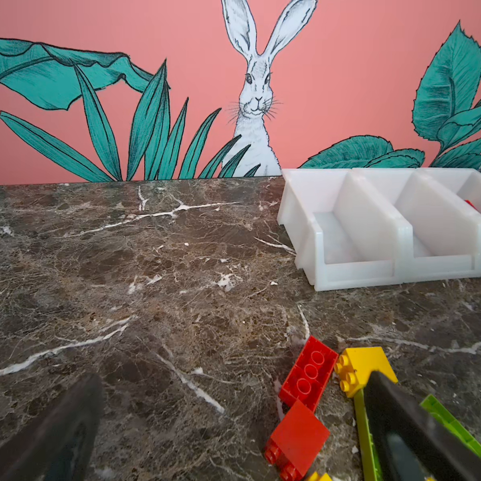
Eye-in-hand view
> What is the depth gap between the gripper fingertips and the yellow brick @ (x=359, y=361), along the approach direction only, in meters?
0.116 meters
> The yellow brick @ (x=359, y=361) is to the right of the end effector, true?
yep
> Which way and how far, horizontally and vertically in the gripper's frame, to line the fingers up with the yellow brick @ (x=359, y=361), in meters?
0.123 meters right / 0.131 meters down
